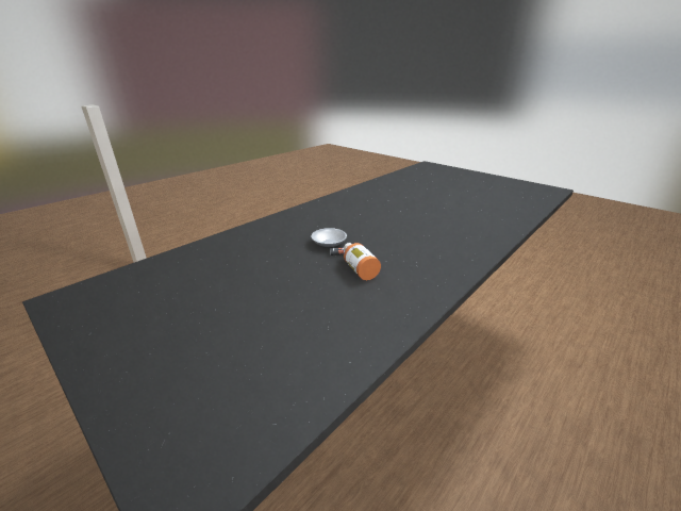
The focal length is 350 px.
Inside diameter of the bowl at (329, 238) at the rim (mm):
105 mm
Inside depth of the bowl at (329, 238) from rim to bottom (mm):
26 mm
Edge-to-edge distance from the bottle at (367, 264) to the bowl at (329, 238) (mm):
49 mm
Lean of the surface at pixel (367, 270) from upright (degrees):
0 deg
